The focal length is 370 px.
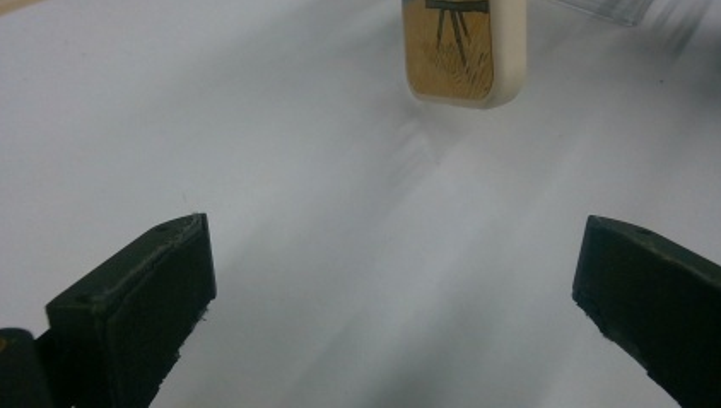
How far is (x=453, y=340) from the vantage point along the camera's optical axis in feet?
0.46

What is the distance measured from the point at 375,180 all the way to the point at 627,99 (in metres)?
0.17

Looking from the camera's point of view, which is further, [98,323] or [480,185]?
[480,185]

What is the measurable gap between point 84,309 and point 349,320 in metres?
0.10

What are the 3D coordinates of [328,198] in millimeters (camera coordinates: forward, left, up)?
(179, 15, 2)

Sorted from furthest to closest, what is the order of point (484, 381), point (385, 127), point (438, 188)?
point (385, 127)
point (438, 188)
point (484, 381)

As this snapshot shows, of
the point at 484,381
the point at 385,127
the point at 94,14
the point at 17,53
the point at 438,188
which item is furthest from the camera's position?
the point at 94,14

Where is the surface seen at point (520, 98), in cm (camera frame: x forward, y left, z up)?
(22.2, -9.6, 6.4)

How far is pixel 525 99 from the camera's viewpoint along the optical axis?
0.22 metres

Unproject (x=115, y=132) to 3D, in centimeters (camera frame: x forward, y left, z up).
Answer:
(20.5, 13.7, 4.0)

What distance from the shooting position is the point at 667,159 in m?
0.19

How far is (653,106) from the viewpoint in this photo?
0.22 metres

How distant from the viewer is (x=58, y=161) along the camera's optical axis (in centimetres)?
19.3

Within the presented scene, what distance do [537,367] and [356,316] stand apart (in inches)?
2.74

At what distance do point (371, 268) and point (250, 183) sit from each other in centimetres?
7.5

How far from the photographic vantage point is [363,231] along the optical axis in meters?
0.17

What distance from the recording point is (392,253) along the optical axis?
0.16 m

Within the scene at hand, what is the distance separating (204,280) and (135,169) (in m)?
0.14

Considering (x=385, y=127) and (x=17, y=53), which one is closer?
(x=385, y=127)

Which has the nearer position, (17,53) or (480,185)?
(480,185)

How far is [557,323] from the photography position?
0.14 m

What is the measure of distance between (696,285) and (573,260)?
0.342 ft

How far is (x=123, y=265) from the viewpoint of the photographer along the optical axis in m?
0.06
